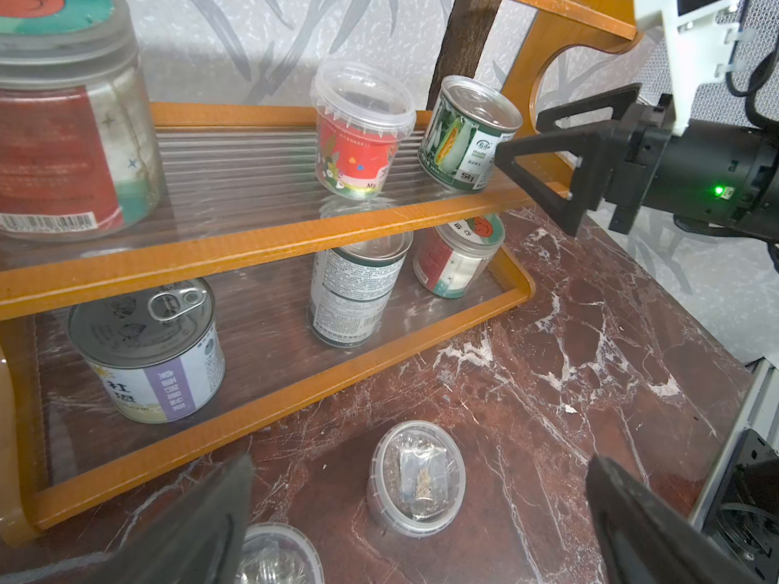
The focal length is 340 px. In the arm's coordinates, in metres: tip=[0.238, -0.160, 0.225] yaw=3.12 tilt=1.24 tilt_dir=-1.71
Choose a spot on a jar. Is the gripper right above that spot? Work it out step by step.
Jar: pixel (42, 135)
Where the gripper would land: (318, 564)
Gap right in the image ≈ -0.151 m
Gap up in the image ≈ 0.102 m
Image right, in the arm's axes = (cos(yaw), sin(yaw)) = (cos(3.12), sin(3.12)) = (-1.000, 0.022)
Image up, in the arm's axes = (-sin(yaw), cos(yaw)) = (-0.022, -1.000)
Move = gap right × image right + gap up × image up = -0.151 × (-1.000, 0.022) + 0.102 × (-0.022, -1.000) = (0.149, -0.105) m
New position = tip + move = (0.238, -0.160) + (0.149, -0.105) = (0.387, -0.265) m
Length of the move = √(0.149² + (-0.105)²) = 0.182 m
Lined up (within 0.02 m)? 0.182 ≥ 0.02, so no
